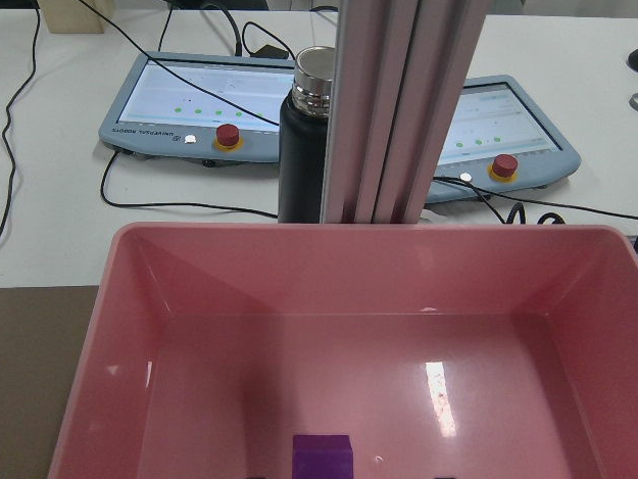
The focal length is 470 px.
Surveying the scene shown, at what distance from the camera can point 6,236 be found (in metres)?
0.550

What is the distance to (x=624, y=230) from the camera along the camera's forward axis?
0.603 m

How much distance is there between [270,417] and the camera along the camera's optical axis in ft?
1.055

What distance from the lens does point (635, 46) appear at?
0.917 metres

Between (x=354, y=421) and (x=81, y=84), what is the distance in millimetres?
684

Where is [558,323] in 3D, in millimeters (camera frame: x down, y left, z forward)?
(65, -186, 367)

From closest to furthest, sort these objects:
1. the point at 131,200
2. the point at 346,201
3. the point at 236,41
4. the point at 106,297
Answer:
1. the point at 106,297
2. the point at 346,201
3. the point at 131,200
4. the point at 236,41

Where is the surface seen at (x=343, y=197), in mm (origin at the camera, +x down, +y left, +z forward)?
(-25, -15, 285)

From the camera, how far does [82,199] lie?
0.592 meters

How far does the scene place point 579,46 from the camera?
905 millimetres

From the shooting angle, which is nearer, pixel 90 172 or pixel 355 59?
pixel 355 59

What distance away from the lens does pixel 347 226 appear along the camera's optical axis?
0.981 feet

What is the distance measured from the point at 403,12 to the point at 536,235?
178mm

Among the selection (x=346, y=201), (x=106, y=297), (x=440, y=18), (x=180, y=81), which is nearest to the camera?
(x=440, y=18)

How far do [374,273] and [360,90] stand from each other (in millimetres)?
144

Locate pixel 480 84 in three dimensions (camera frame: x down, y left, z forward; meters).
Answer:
(-0.243, -0.253, 0.748)

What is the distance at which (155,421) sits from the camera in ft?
1.037

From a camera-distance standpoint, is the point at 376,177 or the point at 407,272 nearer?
the point at 376,177

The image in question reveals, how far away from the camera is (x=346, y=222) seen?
305mm

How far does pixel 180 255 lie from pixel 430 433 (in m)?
0.206

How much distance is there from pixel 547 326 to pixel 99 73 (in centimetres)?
74.0

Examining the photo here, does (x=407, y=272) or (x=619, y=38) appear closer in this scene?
(x=407, y=272)

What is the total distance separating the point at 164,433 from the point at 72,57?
2.334 feet
